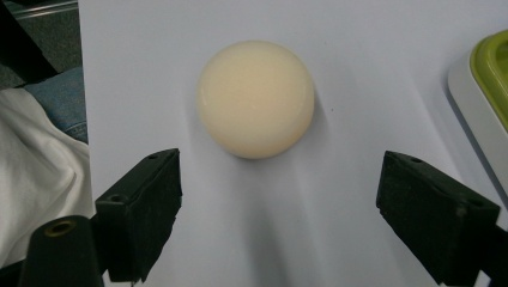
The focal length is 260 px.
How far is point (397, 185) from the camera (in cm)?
8.0
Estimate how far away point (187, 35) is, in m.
0.190
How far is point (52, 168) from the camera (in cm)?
25.7
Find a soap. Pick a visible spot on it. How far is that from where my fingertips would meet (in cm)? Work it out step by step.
Where the fingertips would meet: pixel (273, 163), depth ≈ 11.2 cm
Soap: pixel (254, 104), depth ≈ 13.1 cm
Forward = object depth - fingertip depth = 13.1 - 11.2 = 1.9 cm
Right of the fingertips ≈ -0.8 cm
Down from the fingertips ≈ -2.8 cm
Distance = √(forward² + right² + down²) = √(1.9² + (-0.8)² + (-2.8)²) = 3.5 cm
